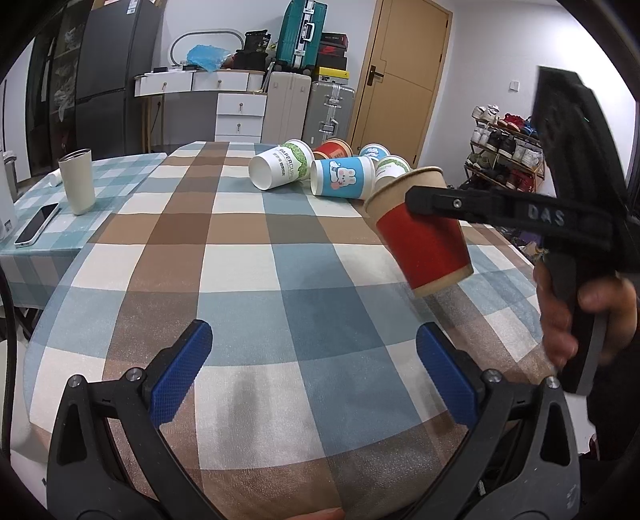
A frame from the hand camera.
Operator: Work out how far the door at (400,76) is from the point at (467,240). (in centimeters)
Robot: About 289.2 cm apart.
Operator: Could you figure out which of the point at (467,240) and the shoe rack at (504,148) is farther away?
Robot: The shoe rack at (504,148) is the farther one.
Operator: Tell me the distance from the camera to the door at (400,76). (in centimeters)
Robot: About 222.8 cm from the camera.
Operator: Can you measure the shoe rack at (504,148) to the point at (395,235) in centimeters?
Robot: 227.6 cm
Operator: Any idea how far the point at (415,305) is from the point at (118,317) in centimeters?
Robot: Estimated: 26.3 cm.
